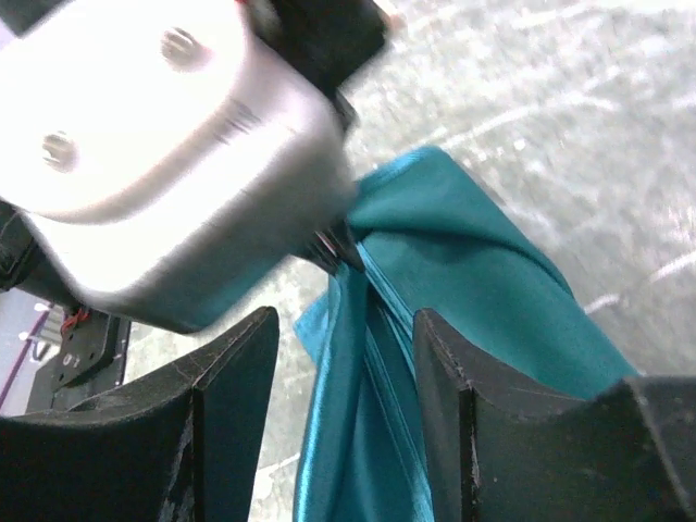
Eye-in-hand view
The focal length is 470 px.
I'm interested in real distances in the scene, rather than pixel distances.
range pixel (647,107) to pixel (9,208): 428 millimetres
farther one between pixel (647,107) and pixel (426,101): Pixel (426,101)
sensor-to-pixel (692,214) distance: 179 millimetres
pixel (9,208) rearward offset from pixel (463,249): 146 millimetres
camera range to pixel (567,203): 214 millimetres
